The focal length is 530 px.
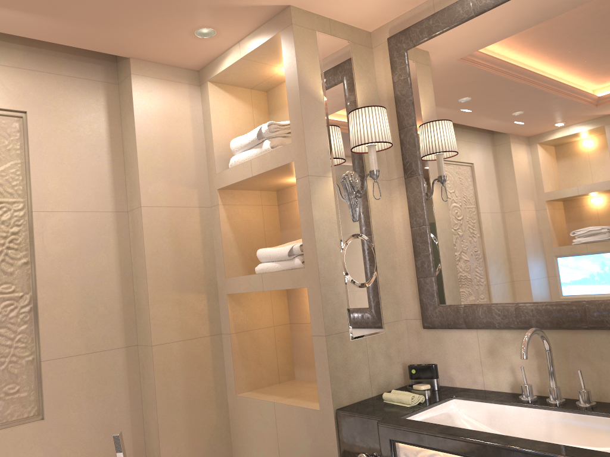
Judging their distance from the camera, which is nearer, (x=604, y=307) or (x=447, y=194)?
(x=604, y=307)

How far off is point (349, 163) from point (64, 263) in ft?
4.37

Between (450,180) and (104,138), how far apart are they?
1617 millimetres

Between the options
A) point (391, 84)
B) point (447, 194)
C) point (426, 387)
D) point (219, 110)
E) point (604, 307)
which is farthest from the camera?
point (219, 110)

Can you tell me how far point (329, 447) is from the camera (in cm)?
206

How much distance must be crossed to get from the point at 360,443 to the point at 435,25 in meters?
1.69

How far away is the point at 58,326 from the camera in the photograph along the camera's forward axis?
228 cm

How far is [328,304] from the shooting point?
2095mm

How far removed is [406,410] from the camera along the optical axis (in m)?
1.92

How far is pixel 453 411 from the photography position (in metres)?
2.02

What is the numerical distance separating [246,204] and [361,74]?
0.87 metres

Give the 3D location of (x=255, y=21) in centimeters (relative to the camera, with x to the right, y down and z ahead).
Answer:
(-21, -90, 229)

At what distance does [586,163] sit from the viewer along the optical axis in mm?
1778

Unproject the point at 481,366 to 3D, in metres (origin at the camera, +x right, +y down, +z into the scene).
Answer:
(0.70, 0.55, 2.11)

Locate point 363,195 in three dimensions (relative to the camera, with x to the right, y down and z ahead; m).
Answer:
(0.25, -0.14, 2.22)

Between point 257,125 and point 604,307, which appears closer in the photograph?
point 604,307

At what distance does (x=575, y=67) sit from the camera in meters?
1.80

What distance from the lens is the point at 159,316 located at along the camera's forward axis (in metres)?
2.43

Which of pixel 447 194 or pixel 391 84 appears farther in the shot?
pixel 391 84

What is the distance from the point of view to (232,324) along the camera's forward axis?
259cm

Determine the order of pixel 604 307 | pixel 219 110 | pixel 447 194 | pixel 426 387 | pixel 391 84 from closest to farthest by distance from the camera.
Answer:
pixel 604 307
pixel 426 387
pixel 447 194
pixel 391 84
pixel 219 110

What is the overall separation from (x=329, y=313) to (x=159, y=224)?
95cm

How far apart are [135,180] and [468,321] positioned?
1615mm
